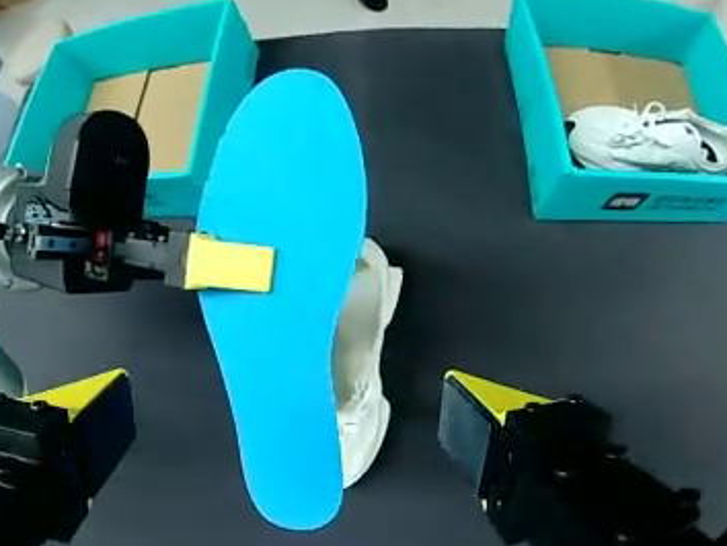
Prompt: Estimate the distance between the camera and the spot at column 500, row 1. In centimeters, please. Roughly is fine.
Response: 155

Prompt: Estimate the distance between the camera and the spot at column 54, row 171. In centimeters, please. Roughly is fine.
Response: 19

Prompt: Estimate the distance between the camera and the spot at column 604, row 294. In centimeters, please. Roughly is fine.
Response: 51

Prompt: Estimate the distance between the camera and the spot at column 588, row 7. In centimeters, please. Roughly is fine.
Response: 48

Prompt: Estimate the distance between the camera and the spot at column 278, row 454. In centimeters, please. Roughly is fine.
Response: 22

